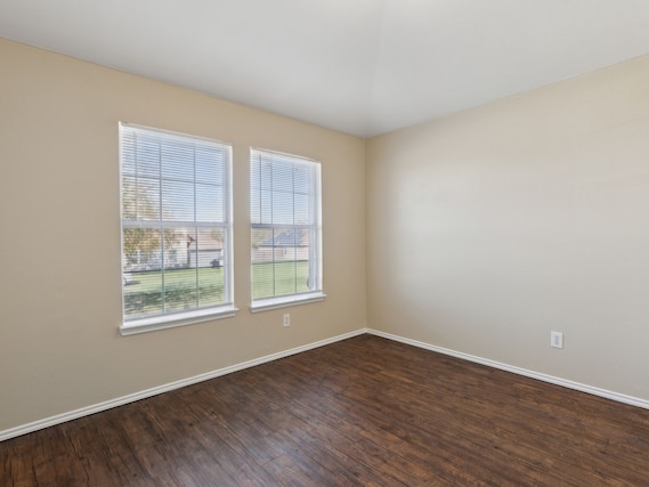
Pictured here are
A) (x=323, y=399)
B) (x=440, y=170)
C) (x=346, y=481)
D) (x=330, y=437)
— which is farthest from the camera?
(x=440, y=170)

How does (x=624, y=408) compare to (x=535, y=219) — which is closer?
(x=624, y=408)

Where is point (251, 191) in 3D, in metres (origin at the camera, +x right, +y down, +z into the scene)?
(-0.71, -0.51, 3.24)

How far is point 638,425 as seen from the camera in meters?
2.19

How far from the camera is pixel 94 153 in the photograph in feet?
7.70

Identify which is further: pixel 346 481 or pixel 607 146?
pixel 607 146

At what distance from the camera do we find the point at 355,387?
9.06 ft

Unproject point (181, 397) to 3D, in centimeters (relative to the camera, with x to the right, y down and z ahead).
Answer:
(-111, 120, 259)

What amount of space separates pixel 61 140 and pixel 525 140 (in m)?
3.59

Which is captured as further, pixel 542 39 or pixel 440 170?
pixel 440 170

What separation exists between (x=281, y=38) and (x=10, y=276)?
2345mm

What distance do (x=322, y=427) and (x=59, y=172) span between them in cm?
243

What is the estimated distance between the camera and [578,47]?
7.72 ft

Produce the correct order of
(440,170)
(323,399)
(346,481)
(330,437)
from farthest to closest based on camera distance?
(440,170) → (323,399) → (330,437) → (346,481)

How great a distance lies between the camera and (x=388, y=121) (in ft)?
12.1

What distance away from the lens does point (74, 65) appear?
2266 mm

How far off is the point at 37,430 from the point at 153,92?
2491 millimetres

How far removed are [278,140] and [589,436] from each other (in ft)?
10.9

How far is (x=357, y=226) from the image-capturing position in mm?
4230

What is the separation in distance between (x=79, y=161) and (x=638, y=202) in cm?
395

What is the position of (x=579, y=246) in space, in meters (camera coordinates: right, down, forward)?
(2.01, 0.03, 2.68)

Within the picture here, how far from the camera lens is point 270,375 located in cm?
299

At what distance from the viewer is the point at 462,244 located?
11.1ft
